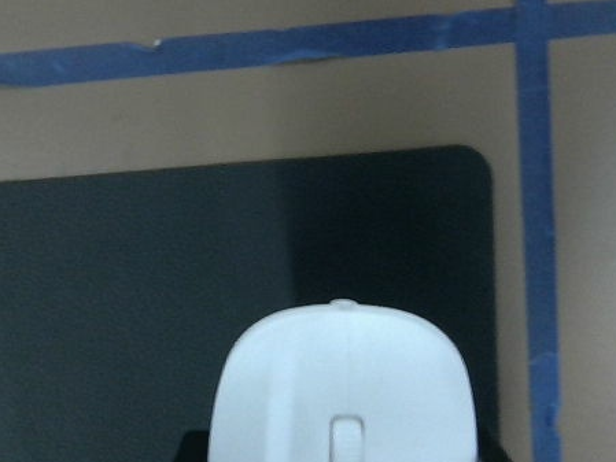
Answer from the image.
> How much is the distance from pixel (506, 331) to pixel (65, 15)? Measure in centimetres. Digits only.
16.2
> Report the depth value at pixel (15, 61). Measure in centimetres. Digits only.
17.6
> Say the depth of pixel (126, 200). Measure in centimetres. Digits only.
18.6
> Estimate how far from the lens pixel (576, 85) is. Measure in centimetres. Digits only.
19.2
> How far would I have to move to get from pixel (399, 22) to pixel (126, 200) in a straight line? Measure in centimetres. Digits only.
9.4
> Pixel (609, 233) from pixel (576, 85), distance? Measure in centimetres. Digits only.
4.7
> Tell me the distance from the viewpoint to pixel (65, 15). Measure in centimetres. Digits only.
17.6
